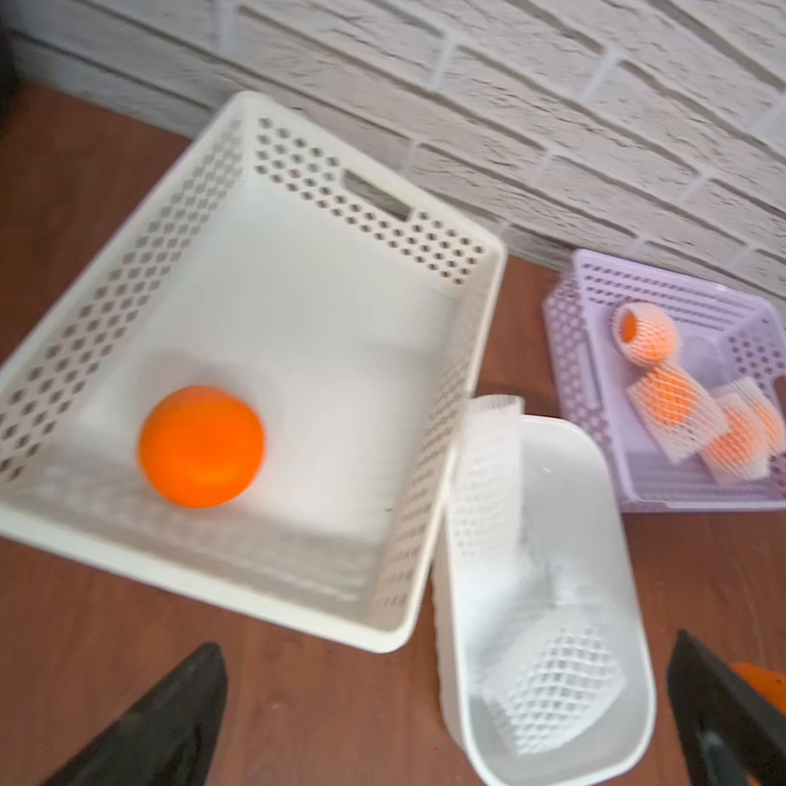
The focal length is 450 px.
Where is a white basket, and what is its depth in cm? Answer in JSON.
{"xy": [267, 288], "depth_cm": 40.4}
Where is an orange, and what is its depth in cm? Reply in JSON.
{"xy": [200, 449], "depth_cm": 28.7}
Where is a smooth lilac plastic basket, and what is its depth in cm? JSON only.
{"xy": [735, 341], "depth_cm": 62.5}
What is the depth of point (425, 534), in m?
0.304
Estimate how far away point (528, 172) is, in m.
0.500
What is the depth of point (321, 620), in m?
0.258
